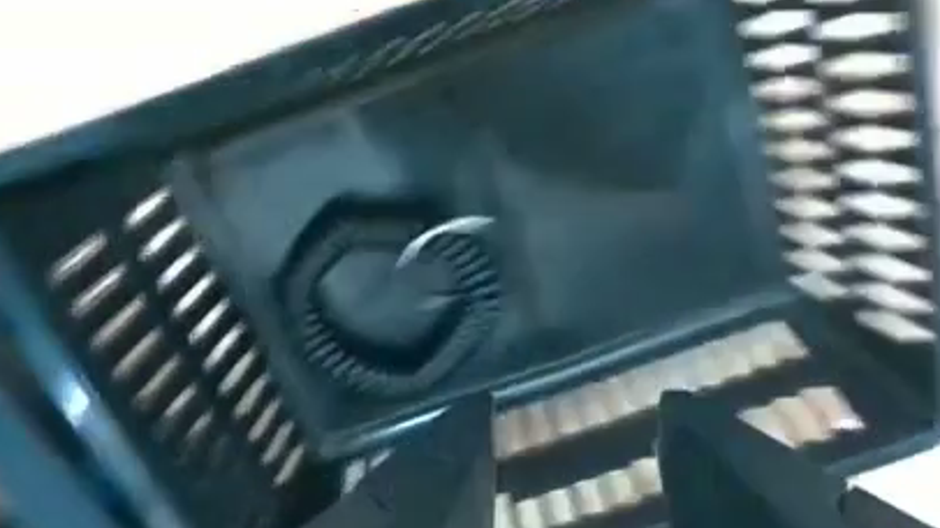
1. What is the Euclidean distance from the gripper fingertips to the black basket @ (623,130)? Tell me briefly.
Looks like 82 millimeters.
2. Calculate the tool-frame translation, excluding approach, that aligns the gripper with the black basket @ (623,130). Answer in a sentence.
You'd move 15 millimeters right and 31 millimeters up.
